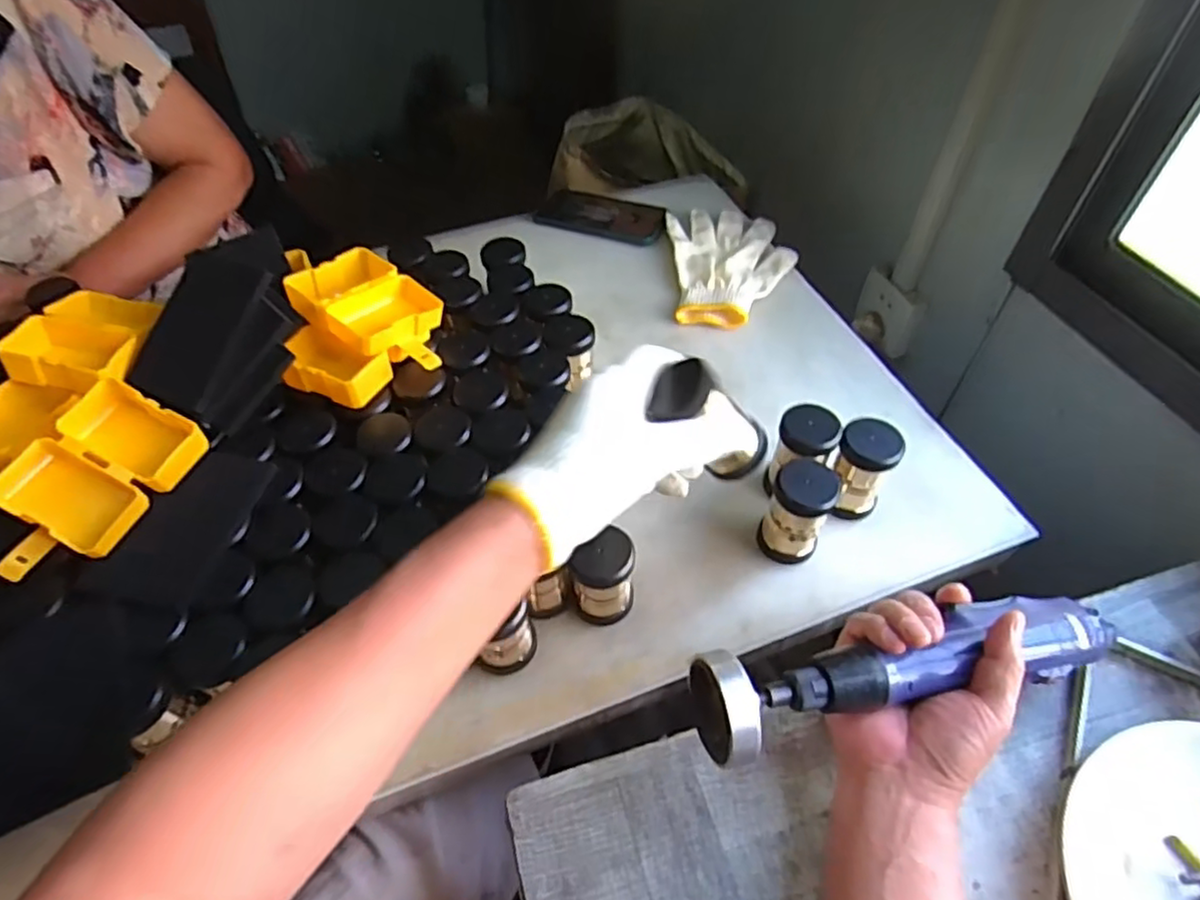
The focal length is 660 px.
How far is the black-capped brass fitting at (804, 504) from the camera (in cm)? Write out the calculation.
Edges: (819, 462), (774, 561)
Actual size across the view ≈ 8.3 cm
Apparent size = √((819 - 774)² + (561 - 462)²) = 109 px
Distance from the camera = focal length · actual size / apparent size = 660 · 8.3 / 109 = 50.3 cm
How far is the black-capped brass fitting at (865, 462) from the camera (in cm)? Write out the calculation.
Edges: (879, 418), (853, 519)
Actual size across the view ≈ 8.3 cm
Apparent size = √((879 - 853)² + (519 - 418)²) = 104 px
Distance from the camera = focal length · actual size / apparent size = 660 · 8.3 / 104 = 52.7 cm
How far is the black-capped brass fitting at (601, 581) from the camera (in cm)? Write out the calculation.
Edges: (608, 526), (608, 625)
Actual size across the view ≈ 7.1 cm
Apparent size = 625 - 526 = 99 px
Distance from the camera = focal length · actual size / apparent size = 660 · 7.1 / 99 = 47.3 cm
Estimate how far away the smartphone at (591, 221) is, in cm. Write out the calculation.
Edges: (542, 204), (665, 229)
Actual size across the view ≈ 15.4 cm
Apparent size = √((665 - 542)² + (229 - 204)²) = 126 px
Distance from the camera = focal length · actual size / apparent size = 660 · 15.4 / 126 = 80.7 cm
